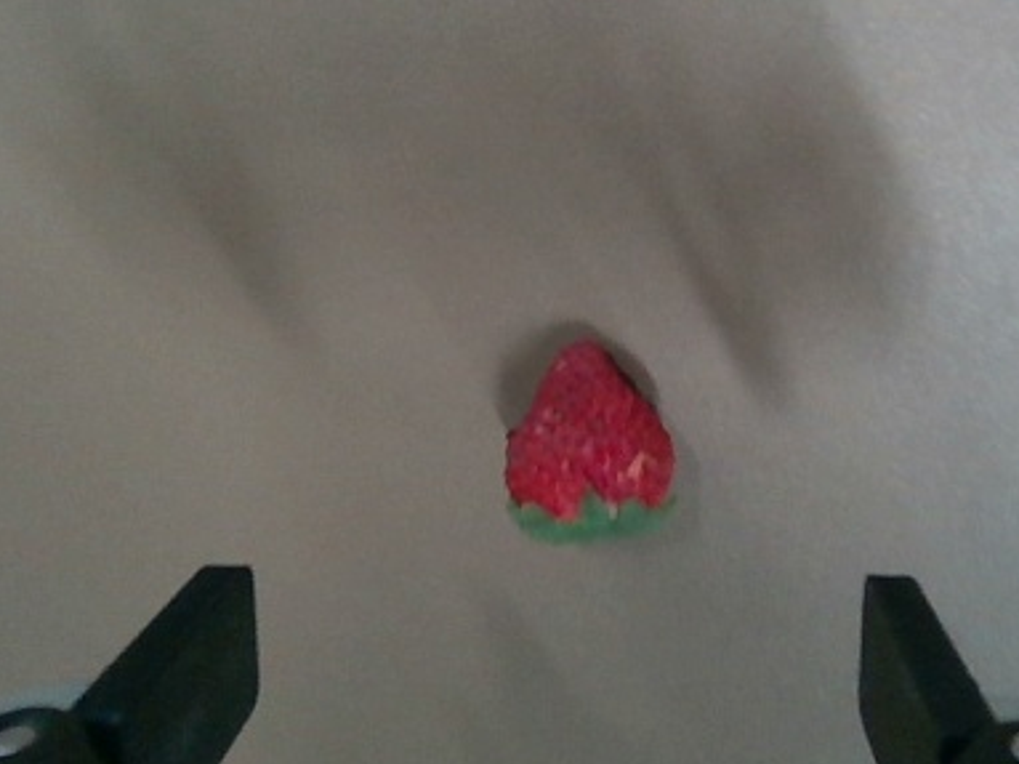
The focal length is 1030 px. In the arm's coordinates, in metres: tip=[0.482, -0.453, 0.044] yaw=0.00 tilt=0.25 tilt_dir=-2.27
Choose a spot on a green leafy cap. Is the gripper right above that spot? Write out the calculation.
Green leafy cap: pixel (597, 520)
Where the gripper would land: (595, 534)
Offset right in the image ~ 0.000 m
Offset up in the image ~ 0.004 m
Image right, in the arm's axes = (cos(yaw), sin(yaw)) = (cos(0.00), sin(0.00)) = (1.000, 0.000)
Image up, in the arm's axes = (-sin(yaw), cos(yaw)) = (0.000, 1.000)
Move = offset right * image right + offset up * image up = 0.000 * (1.000, 0.000) + 0.004 * (0.000, 1.000) = (0.000, 0.004) m
Goal = tip + move = (0.482, -0.453) + (0.000, 0.004) = (0.482, -0.449) m
Length of the move = sqrt(0.000**2 + 0.004**2) = 0.004 m
Lined up (within 0.02 m)? 0.004 < 0.02, so yes
